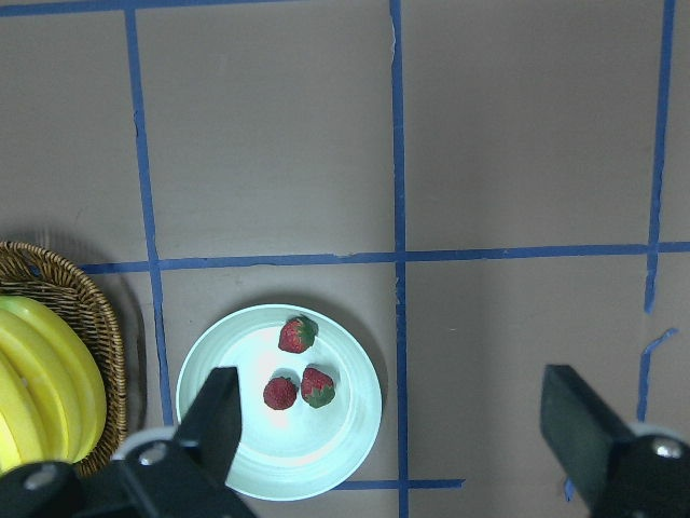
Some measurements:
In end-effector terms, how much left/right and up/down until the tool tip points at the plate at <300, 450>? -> 72 millimeters to the left, 225 millimeters down
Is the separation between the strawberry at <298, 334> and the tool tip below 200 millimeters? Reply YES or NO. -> NO
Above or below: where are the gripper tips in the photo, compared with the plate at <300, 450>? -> above
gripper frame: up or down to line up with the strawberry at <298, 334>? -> down
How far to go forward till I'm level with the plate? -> 309 millimeters
